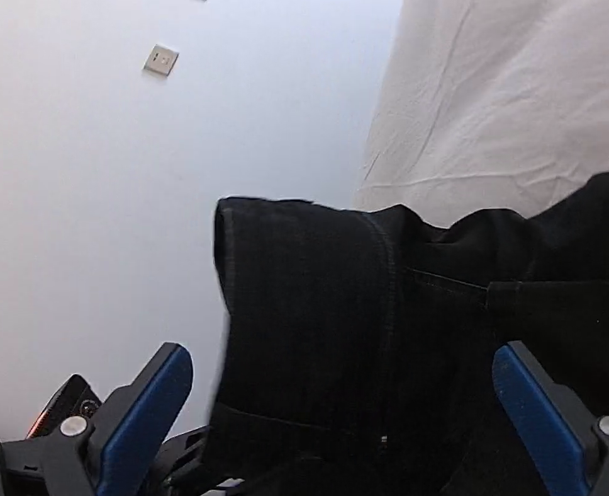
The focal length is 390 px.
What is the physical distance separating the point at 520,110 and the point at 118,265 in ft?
3.748

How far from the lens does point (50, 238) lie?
1022 millimetres

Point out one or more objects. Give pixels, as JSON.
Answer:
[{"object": "dark denim", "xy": [466, 333]}]

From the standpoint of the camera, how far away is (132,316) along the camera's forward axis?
3.685 feet

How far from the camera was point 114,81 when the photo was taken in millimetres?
1075

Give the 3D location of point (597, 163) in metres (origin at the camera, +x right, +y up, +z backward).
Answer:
(0.198, 0.056, -0.202)

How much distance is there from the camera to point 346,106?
1.367 m

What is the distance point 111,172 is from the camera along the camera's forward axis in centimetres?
109.0

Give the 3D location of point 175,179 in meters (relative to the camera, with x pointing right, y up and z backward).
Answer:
(-0.410, 0.212, -1.164)

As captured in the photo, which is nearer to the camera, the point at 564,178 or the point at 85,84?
the point at 564,178

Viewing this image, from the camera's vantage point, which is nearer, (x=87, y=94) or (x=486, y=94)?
(x=486, y=94)

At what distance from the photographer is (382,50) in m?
1.438

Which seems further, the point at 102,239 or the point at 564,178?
the point at 102,239

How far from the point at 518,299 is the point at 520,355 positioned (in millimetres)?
114

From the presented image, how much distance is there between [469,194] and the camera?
0.314m

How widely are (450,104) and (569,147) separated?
165 millimetres

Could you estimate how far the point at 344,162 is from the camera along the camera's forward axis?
53.63 inches

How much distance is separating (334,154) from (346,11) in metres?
0.647
